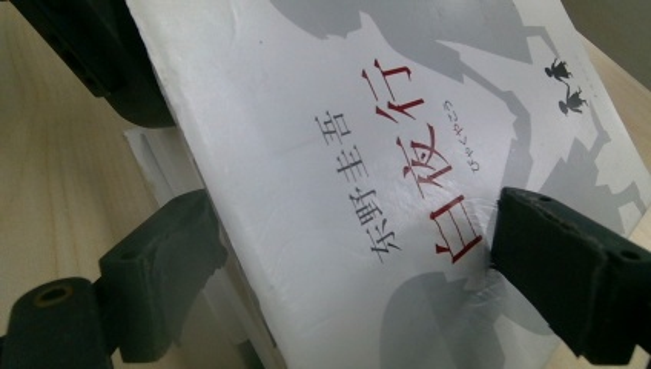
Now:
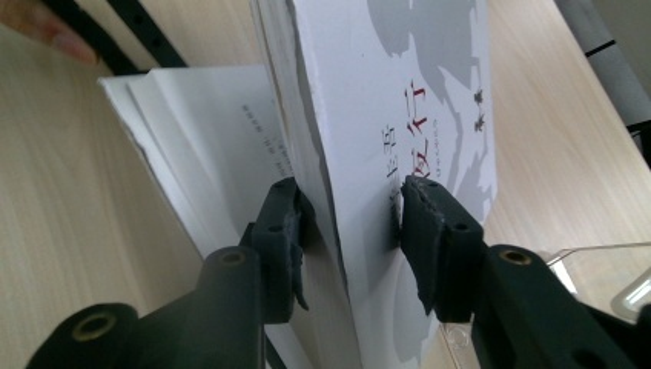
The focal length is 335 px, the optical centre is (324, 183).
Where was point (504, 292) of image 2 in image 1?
on the gripper
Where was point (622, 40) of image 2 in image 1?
hidden
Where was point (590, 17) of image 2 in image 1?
hidden
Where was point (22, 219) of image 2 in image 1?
out of view
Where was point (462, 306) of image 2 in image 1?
on the gripper
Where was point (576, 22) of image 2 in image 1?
hidden
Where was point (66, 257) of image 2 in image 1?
out of view
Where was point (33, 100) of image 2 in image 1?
out of view
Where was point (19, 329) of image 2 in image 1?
out of view
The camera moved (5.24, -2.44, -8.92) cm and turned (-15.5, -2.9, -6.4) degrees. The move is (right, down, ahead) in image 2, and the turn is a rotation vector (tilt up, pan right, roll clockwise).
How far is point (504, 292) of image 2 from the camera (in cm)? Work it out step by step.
In image 1: it moves with the camera, so can't triangulate
Depth ~ 5.9 cm
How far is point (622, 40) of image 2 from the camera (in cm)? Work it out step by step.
In image 1: hidden, so can't triangulate
Depth ~ 115.7 cm
